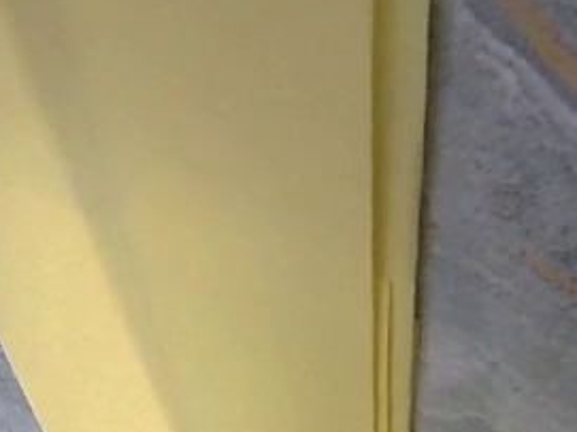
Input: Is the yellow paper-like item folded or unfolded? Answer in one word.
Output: Folded
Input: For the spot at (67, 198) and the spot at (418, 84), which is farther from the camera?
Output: The spot at (67, 198)
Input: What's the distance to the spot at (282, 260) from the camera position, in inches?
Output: 3.1 in
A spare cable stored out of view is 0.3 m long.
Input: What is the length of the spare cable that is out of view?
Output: The spare cable is 0.3 m long.
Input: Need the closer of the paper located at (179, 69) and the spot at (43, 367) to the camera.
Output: The paper located at (179, 69)
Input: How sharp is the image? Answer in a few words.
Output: Slightly blurry and soft
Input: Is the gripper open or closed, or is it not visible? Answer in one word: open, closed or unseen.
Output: Unseen
